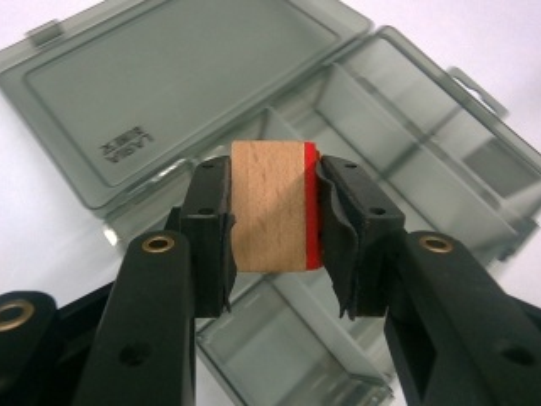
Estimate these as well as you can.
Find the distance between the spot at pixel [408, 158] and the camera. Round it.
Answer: 8 inches
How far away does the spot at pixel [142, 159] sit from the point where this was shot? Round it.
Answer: 8 inches
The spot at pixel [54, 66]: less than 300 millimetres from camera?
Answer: yes
